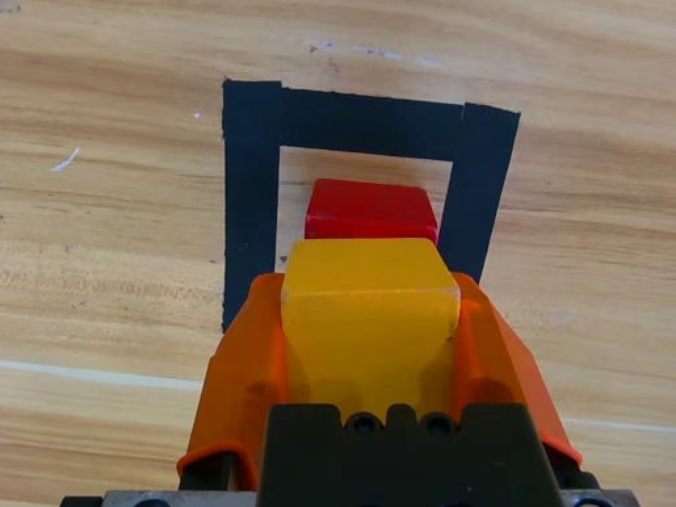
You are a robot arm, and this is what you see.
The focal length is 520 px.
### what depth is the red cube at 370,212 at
0.159 meters

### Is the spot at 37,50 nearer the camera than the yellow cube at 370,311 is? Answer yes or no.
No

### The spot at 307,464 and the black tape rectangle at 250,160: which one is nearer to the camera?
The spot at 307,464

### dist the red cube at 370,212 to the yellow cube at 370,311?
0.051 meters

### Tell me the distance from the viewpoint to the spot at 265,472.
0.072 meters

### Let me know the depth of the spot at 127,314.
0.216 meters

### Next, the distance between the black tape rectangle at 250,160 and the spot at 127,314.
0.087 meters

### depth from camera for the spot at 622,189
0.186 meters

